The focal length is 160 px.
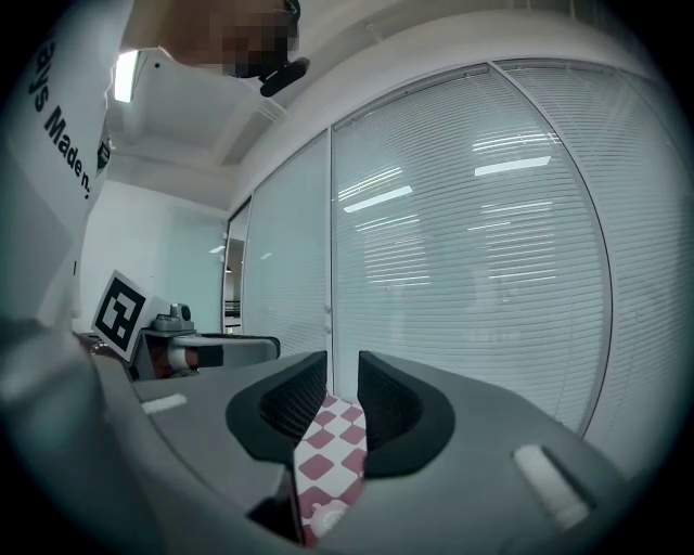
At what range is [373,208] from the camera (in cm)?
68.8

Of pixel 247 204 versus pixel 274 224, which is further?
pixel 247 204

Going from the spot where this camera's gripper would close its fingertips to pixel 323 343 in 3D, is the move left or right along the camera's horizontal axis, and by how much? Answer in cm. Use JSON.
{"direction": "left", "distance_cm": 9.7}

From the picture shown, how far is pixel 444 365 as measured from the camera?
0.460m

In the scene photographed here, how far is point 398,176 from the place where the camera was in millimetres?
629

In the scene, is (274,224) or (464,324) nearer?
(464,324)

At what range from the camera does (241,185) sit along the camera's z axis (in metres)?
1.921

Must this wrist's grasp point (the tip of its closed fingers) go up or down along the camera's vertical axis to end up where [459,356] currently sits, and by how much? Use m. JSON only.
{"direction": "down", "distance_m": 0.210}

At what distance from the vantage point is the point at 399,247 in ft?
1.987

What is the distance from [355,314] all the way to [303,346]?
383 mm

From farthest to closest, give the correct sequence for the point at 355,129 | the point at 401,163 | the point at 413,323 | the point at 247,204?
the point at 247,204, the point at 355,129, the point at 401,163, the point at 413,323

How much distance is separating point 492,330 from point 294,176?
1429 mm

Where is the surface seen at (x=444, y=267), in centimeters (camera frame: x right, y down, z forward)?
(33.2, -2.5, 50.4)

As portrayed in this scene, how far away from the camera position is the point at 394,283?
0.605 metres

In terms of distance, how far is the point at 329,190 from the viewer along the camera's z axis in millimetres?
839

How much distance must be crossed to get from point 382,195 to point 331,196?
0.976 ft

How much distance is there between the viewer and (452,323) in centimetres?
46.7

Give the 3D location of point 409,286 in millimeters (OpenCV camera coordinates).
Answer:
(231, 43, 570)

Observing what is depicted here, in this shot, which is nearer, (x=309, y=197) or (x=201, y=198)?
(x=309, y=197)

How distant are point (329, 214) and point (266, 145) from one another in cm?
176.9

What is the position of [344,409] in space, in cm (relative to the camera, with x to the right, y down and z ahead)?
(-0.4, 55.1, 56.3)

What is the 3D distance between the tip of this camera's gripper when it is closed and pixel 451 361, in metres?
0.545

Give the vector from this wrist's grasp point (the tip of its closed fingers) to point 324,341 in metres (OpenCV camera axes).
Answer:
(-0.091, 0.269, 0.642)

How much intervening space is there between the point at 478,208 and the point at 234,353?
69.7 centimetres

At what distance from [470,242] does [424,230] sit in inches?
6.43

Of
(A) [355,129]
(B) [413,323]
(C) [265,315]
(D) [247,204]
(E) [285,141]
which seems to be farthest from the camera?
(D) [247,204]

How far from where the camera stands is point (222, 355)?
0.113 metres
